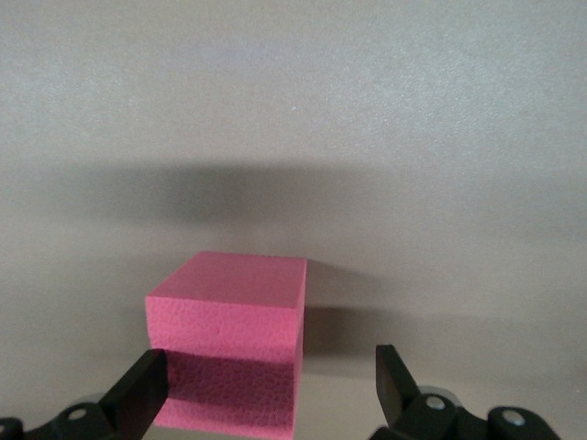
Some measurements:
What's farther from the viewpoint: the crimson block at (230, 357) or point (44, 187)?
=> point (44, 187)
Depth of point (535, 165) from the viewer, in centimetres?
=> 16.4
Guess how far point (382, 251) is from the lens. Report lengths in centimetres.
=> 18.0
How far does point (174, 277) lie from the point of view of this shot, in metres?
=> 0.154
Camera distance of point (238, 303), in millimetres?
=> 132
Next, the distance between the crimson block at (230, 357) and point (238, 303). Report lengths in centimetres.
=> 2.3
